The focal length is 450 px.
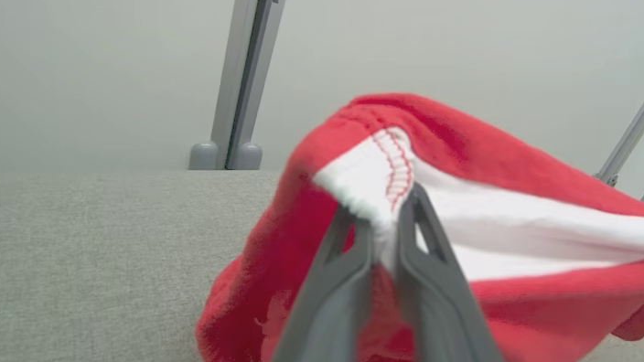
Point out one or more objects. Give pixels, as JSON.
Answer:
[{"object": "white hem", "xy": [369, 185]}]

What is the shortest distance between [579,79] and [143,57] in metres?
0.88

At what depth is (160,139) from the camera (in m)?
0.69

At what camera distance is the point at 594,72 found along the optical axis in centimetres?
94.2

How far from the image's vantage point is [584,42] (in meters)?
0.88

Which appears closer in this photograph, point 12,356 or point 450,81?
point 12,356

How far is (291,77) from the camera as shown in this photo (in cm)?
70.4

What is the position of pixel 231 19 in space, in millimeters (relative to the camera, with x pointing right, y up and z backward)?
(-120, 219, -626)

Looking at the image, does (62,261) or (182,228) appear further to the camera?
(182,228)

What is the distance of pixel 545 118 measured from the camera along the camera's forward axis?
3.184 ft

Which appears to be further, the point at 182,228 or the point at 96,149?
the point at 96,149

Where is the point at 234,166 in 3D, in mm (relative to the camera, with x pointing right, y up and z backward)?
(-140, 23, -764)

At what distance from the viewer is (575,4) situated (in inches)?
31.69

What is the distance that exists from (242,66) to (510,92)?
550 millimetres

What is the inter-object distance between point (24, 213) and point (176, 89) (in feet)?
1.16

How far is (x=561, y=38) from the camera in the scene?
0.84m

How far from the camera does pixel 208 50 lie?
2.098 feet

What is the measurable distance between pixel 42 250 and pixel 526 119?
3.025ft
